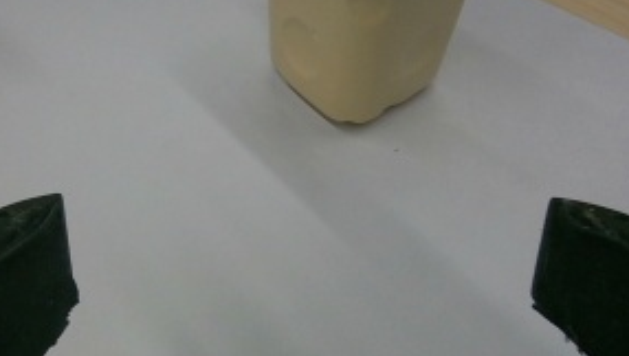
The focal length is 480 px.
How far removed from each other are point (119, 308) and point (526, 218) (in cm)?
20.0

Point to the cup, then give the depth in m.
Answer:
(368, 12), 0.208 m

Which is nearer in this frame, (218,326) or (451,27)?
(218,326)

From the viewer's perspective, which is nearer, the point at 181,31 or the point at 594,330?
the point at 594,330

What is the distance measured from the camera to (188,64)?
11.89 inches

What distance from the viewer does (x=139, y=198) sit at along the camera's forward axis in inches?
9.50

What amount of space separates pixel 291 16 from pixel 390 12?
0.057 m

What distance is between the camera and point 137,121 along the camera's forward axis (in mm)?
272

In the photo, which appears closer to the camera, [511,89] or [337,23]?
[337,23]

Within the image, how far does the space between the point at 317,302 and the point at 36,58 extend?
0.246m

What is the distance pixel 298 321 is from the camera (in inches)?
8.26

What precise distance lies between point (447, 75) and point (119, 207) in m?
0.209

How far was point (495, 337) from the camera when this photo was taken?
213mm

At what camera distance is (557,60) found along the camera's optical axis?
1.043ft

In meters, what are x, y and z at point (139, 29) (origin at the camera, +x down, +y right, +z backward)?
(-0.103, -0.122, -0.321)

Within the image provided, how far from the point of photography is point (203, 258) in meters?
0.225

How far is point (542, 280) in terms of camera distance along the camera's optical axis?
9.2cm

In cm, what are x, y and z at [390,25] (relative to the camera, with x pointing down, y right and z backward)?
(-6.7, 3.3, -21.6)
